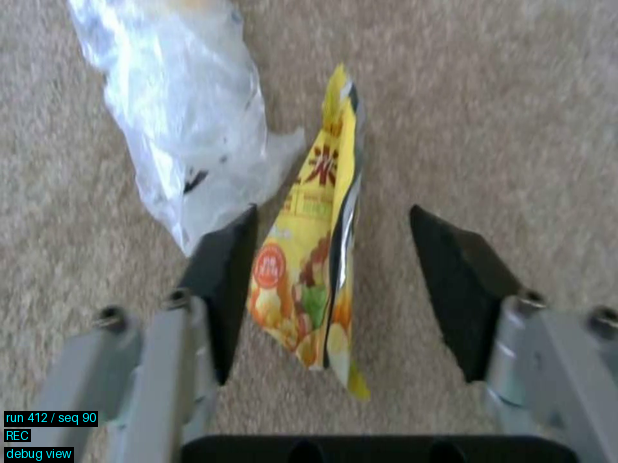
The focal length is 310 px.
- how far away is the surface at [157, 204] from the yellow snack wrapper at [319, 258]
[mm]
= 72
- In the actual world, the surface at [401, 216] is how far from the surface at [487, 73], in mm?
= 73
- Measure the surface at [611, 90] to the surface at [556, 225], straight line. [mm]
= 59
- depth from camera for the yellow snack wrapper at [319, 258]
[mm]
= 126
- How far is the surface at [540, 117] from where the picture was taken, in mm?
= 146
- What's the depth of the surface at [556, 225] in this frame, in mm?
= 135
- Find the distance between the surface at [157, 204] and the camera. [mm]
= 133
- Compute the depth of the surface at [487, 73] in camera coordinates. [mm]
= 154
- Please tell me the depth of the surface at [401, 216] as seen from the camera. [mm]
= 144
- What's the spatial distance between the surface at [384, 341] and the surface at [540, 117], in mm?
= 110
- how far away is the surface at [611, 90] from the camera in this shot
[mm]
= 145
